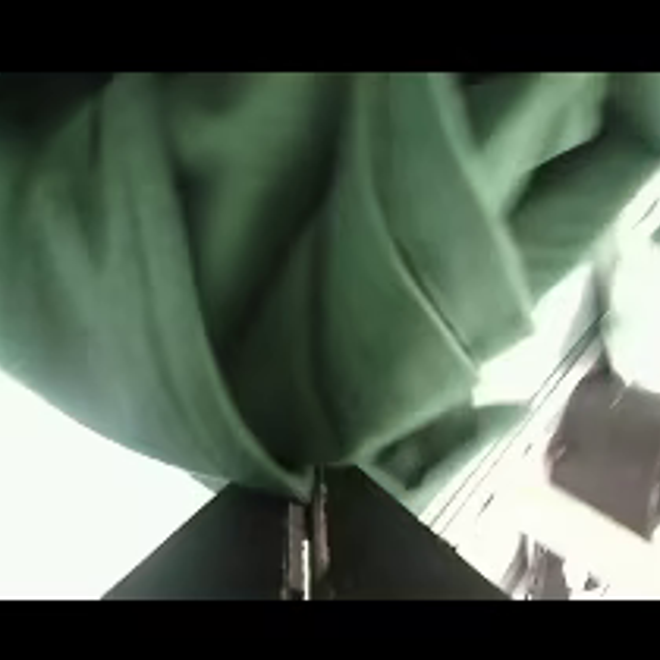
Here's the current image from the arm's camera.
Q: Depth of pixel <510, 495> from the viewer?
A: 0.500 m
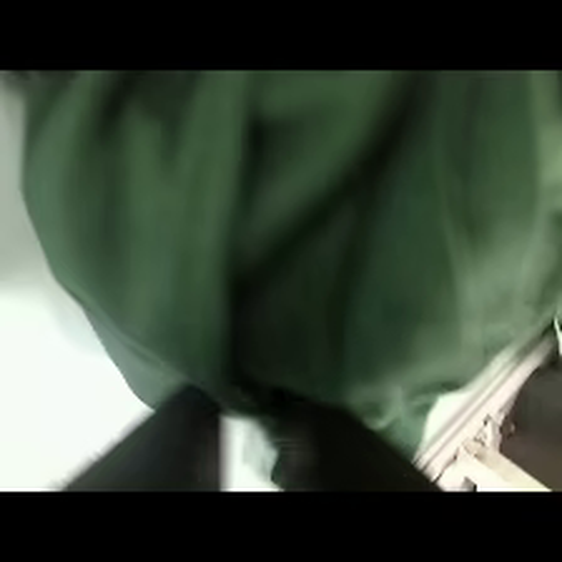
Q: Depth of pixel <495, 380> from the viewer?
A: 0.484 m
